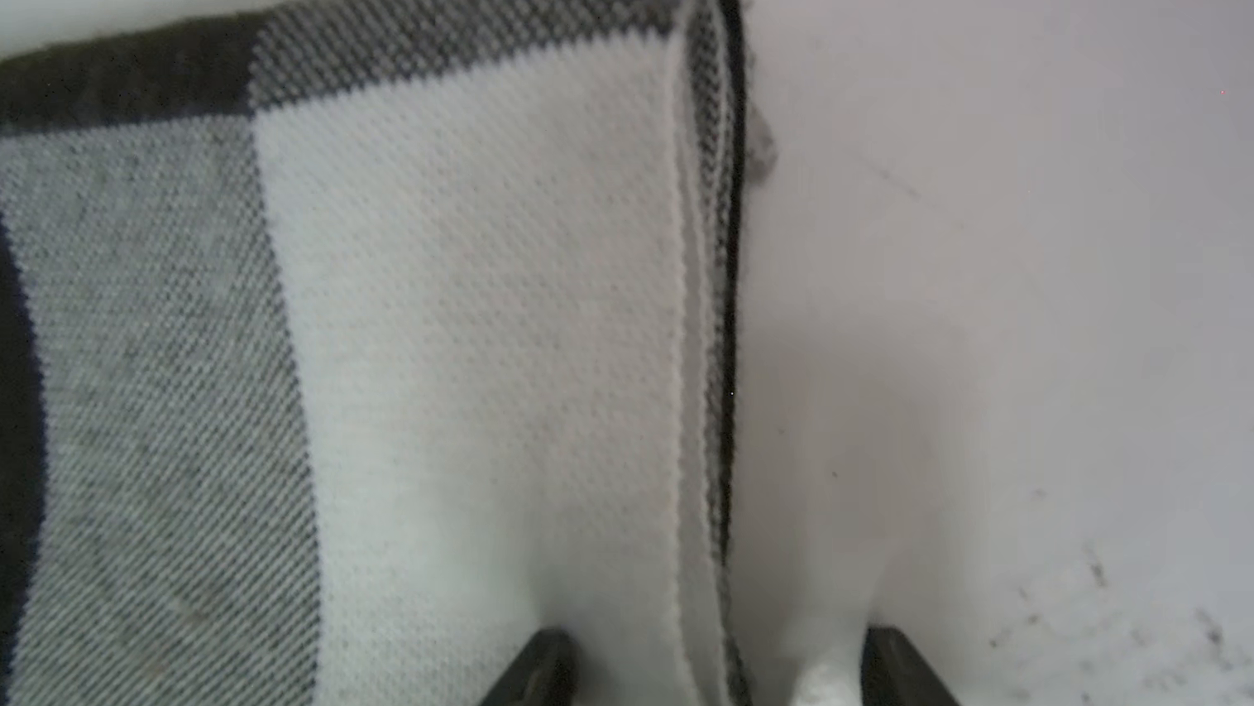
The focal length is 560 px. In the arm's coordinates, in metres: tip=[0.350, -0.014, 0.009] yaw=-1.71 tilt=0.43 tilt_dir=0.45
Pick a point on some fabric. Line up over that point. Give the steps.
Fabric: pixel (322, 261)
Going straight down, the gripper lands at: (703, 662)
Offset right in the image ≈ -0.058 m
Offset up in the image ≈ 0.064 m
Image right, in the arm's axes = (cos(yaw), sin(yaw)) = (cos(-1.71), sin(-1.71)) = (-0.139, -0.990)
Image up, in the arm's axes = (-sin(yaw), cos(yaw)) = (0.990, -0.139)
Move = offset right × image right + offset up × image up = -0.058 × (-0.139, -0.990) + 0.064 × (0.990, -0.139) = (0.071, 0.049) m
Target = tip + move = (0.350, -0.014) + (0.071, 0.049) = (0.421, 0.035) m
Distance to move = √(0.071² + 0.049²) = 0.086 m
Lined up before the move (within 0.02 m)? 0.086 ≥ 0.02, so no
